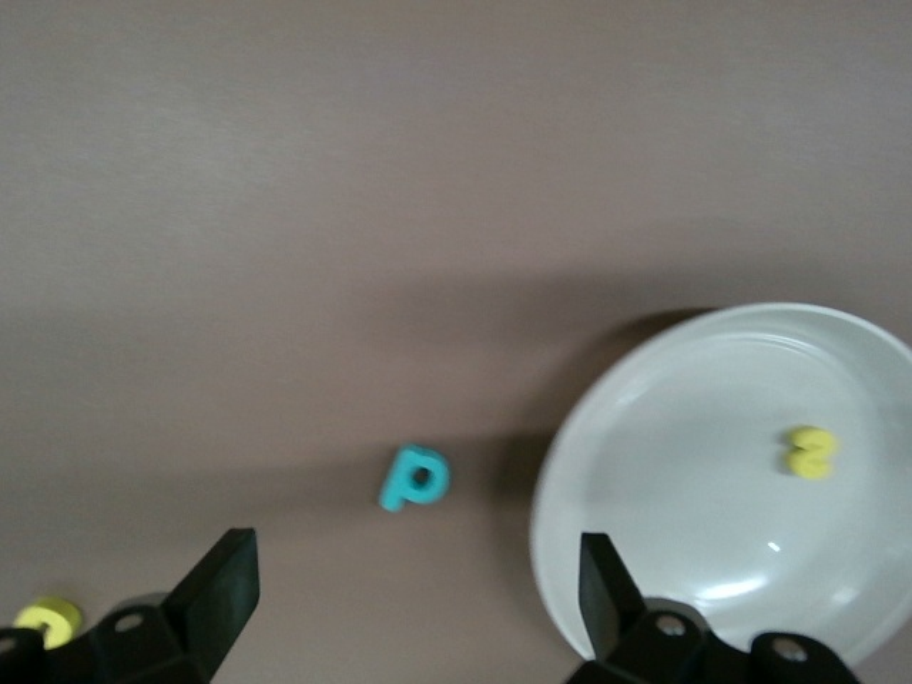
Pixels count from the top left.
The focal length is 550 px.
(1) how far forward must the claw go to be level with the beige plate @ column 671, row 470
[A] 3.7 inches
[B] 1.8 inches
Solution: [A]
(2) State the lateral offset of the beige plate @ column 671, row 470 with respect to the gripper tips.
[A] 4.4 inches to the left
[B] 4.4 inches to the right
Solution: [B]
